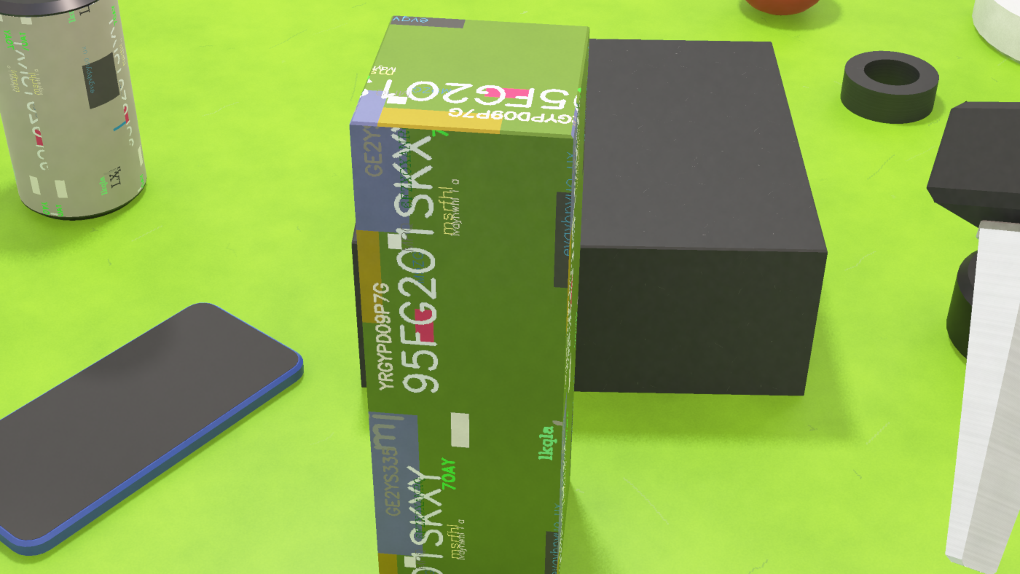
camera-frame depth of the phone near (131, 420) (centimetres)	62.1
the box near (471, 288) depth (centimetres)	46.2
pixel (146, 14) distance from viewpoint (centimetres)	95.0
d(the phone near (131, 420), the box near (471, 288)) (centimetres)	22.4
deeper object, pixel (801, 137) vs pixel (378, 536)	pixel (801, 137)
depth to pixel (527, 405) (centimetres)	48.8
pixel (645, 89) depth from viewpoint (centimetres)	71.1
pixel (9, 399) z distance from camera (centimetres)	64.4
